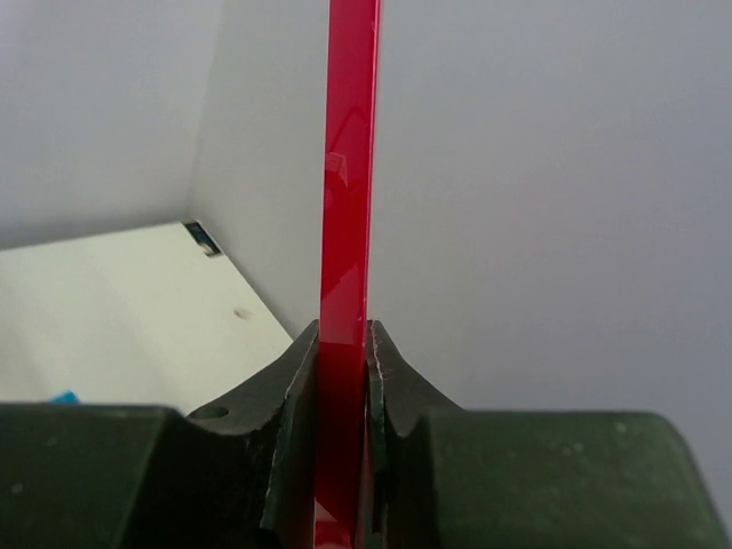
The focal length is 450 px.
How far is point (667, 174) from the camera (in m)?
0.391
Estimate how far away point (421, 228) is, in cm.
58.7
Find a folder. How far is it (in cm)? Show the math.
Pixel: (345, 206)
Edges: (322, 271), (367, 273)
Apparent span = sqrt((367 - 322)**2 + (273 - 271)**2) = 45 px
Real span ~ 1.1 cm
Depth = focal length * real span / apparent span = 450 * 1.1 / 45 = 11.0 cm
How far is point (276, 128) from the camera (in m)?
0.724
